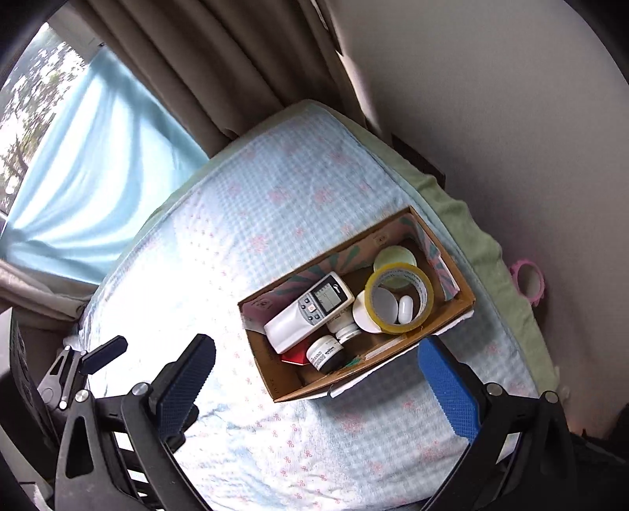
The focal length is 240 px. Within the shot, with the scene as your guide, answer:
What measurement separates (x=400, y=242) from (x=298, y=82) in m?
0.68

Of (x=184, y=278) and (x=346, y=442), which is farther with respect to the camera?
(x=184, y=278)

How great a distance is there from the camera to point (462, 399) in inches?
2.72

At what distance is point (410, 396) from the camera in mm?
327

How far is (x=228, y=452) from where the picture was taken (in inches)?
15.67

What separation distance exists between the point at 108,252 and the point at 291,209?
44.72 inches

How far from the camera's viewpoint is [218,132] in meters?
0.68

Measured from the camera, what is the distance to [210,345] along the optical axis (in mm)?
105

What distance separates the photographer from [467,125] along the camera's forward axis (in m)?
0.37

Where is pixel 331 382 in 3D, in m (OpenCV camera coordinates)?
(0.022, 0.150, 0.294)

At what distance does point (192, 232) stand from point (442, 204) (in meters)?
0.63

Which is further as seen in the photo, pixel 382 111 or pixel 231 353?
pixel 382 111

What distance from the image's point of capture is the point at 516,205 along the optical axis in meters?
0.37

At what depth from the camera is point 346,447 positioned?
0.33 meters

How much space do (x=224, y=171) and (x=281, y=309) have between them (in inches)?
18.06

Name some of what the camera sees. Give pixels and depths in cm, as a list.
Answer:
- tape roll (399, 298): 36.4 cm
- cardboard box (468, 301): 26.9 cm

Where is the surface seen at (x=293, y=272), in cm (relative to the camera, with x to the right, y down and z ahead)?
(-3.2, 0.6, 36.3)

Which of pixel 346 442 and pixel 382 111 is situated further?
pixel 382 111
